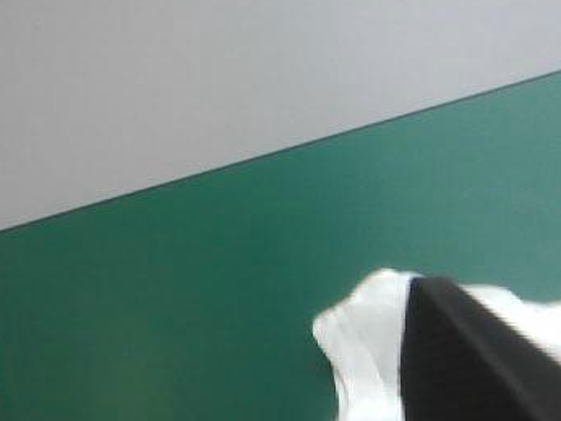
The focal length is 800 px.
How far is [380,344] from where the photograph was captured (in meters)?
0.49

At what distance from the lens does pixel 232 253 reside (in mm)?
559

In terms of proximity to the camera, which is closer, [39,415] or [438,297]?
[438,297]

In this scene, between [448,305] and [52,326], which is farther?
[52,326]

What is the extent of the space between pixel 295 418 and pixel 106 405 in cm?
12.6

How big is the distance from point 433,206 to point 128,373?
0.740 ft

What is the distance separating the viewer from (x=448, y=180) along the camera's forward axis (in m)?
0.54

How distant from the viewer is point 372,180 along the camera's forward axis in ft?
1.83

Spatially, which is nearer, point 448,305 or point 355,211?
point 448,305

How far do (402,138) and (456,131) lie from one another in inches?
1.40

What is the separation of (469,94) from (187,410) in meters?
0.29

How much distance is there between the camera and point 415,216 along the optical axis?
53.4 centimetres

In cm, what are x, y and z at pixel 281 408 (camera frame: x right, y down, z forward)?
(-0.1, 11.6, 49.1)

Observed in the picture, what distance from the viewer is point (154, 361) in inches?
20.89

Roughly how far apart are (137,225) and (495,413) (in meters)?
0.52

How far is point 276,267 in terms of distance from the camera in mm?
543

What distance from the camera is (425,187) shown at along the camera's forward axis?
54.3 cm

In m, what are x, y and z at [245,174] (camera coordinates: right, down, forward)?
(-0.026, -0.027, 0.594)

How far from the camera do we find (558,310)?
18.01 inches

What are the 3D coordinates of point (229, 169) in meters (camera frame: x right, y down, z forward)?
(-0.038, -0.031, 0.601)

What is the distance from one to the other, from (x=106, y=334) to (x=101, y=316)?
0.051 feet
